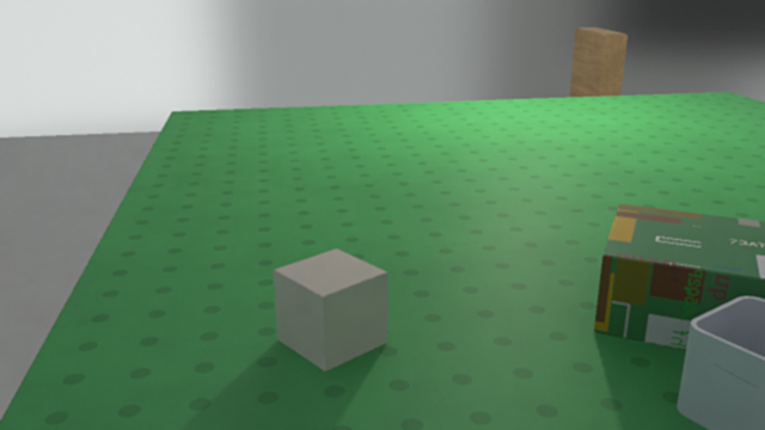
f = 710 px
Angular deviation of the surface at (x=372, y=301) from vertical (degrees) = 0
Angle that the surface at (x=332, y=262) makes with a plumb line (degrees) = 90
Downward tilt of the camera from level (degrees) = 20
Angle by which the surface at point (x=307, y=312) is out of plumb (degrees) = 0
